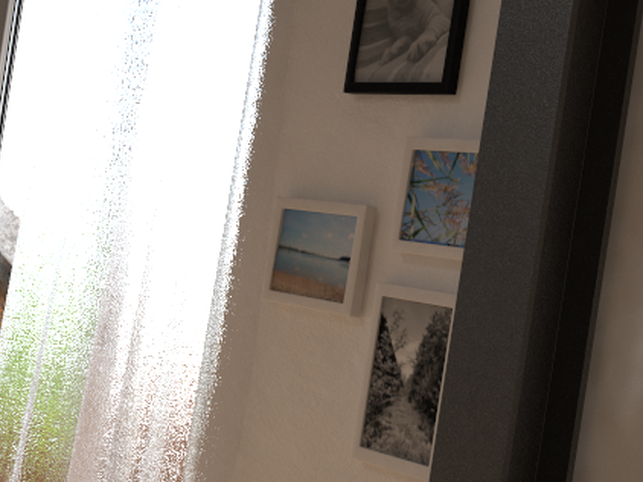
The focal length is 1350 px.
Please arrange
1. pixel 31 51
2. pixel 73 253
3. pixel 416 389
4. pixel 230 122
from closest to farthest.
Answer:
pixel 416 389 < pixel 230 122 < pixel 73 253 < pixel 31 51

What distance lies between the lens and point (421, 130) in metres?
2.16

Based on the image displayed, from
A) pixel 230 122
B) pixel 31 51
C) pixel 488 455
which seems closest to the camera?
pixel 488 455

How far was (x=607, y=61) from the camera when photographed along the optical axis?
5.92 feet

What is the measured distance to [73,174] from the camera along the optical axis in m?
2.77

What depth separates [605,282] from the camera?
182cm

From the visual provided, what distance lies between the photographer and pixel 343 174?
2.30 metres

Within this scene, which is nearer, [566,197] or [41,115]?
[566,197]

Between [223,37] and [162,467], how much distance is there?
80 centimetres

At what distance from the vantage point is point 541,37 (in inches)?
68.2

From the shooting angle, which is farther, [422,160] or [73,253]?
[73,253]

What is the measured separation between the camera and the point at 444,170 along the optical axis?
208 cm

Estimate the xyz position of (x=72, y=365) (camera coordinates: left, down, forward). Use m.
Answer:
(0.49, 0.25, 2.76)

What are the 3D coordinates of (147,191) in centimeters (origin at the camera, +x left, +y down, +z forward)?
(33, -10, 269)

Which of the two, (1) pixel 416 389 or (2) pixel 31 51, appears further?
(2) pixel 31 51

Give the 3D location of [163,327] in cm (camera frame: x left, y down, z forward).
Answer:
(29, 16, 262)

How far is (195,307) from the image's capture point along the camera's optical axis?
2.52 m

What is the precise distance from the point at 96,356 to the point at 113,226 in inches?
10.7

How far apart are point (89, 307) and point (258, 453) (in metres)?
0.57

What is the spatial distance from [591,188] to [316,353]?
0.67 m

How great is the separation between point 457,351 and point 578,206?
0.26 m

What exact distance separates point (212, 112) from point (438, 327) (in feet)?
2.37

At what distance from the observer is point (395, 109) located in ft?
7.27
